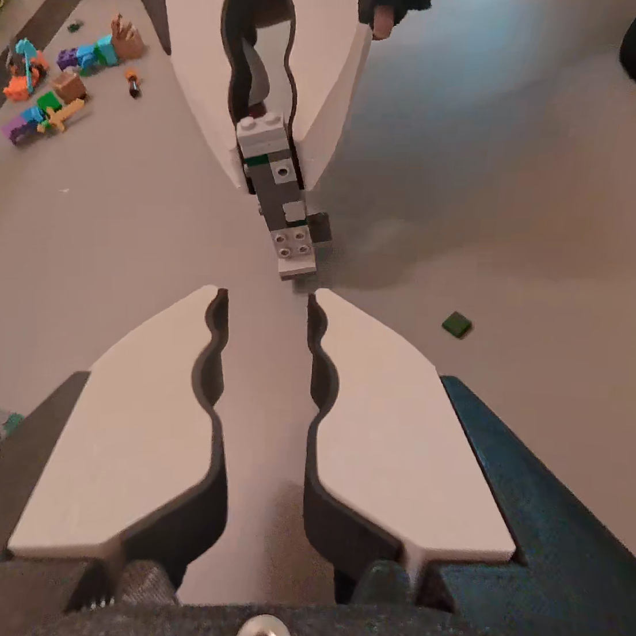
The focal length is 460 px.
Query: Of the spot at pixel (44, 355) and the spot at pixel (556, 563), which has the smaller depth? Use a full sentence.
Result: Between the spot at pixel (44, 355) and the spot at pixel (556, 563), the lens is nearest to the spot at pixel (556, 563).
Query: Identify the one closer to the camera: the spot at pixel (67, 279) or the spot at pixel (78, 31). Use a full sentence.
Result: Of the spot at pixel (78, 31) and the spot at pixel (67, 279), the one nearer the lens is the spot at pixel (67, 279).
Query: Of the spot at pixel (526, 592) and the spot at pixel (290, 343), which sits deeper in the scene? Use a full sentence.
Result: Of the spot at pixel (526, 592) and the spot at pixel (290, 343), the camera is farther from the spot at pixel (290, 343).
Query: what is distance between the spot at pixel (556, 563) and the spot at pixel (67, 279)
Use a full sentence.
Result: The Euclidean distance from the spot at pixel (556, 563) to the spot at pixel (67, 279) measures 24.2 cm.
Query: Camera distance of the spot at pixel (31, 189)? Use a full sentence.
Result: The estimated depth of the spot at pixel (31, 189) from the camera is 27.7 cm.
